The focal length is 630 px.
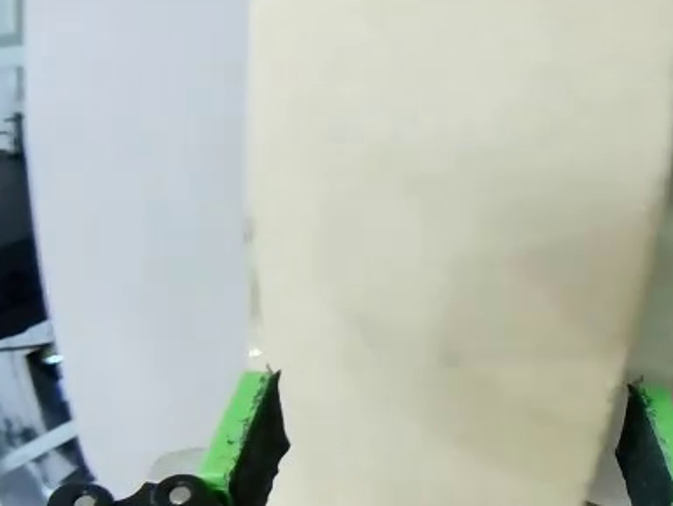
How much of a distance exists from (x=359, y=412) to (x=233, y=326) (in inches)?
8.63

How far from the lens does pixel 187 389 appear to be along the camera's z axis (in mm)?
445

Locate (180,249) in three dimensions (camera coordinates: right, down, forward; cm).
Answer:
(-10.0, -0.2, 39.9)

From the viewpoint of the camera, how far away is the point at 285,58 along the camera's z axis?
156 mm

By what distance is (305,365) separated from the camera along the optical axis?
0.187 metres

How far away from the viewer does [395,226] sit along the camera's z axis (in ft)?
0.493

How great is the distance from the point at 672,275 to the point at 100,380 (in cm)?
48.0

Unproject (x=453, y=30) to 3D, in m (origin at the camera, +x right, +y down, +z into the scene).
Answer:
(0.023, -0.046, 0.124)

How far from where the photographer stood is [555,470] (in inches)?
5.62

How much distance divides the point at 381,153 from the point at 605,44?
5.8cm

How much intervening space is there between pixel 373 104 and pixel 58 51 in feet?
1.239

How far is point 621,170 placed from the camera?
0.363 ft

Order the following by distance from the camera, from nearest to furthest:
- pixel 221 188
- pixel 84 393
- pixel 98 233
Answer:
pixel 221 188 → pixel 98 233 → pixel 84 393

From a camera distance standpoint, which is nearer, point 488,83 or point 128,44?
point 488,83

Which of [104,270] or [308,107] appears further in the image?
[104,270]

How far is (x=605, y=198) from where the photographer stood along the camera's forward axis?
0.115 metres

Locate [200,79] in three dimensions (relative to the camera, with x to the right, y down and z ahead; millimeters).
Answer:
(-78, -96, 342)

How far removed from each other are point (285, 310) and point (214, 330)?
0.744ft

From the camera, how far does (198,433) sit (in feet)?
1.498

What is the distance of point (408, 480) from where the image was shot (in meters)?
0.175

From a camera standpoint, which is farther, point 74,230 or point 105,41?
point 74,230

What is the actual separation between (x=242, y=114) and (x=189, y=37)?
0.059 metres

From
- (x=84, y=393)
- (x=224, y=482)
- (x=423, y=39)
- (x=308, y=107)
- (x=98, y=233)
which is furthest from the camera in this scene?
(x=84, y=393)
